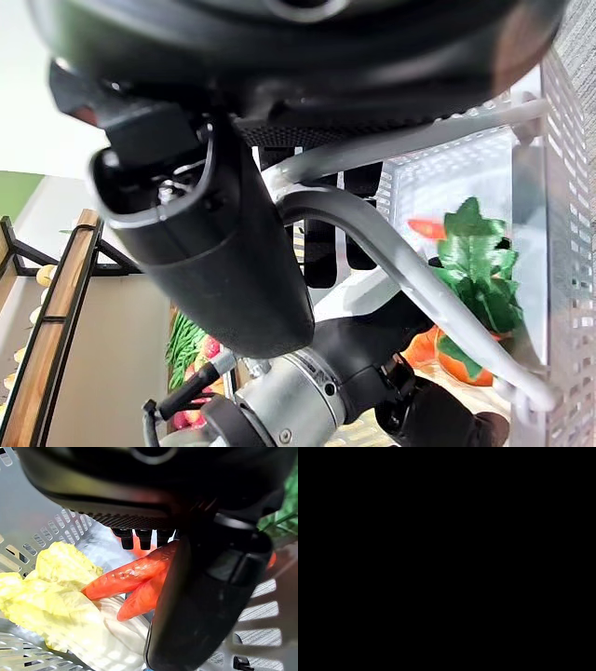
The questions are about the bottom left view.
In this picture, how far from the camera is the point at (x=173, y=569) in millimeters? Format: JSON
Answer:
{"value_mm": 69}
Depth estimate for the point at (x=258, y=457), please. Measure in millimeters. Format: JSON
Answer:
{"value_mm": 36}
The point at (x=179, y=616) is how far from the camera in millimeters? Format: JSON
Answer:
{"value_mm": 69}
